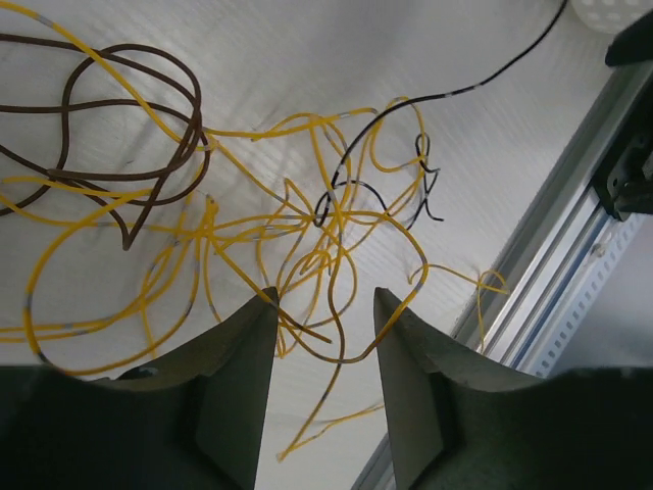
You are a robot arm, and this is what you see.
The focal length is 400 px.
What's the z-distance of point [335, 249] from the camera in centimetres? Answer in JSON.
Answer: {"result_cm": 19.5}
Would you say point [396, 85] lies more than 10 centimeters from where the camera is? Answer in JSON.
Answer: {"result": true}
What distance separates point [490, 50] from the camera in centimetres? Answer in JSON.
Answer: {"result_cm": 20.2}
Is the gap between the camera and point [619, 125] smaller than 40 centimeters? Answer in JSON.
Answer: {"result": true}
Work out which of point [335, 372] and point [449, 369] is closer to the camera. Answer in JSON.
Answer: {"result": "point [449, 369]"}
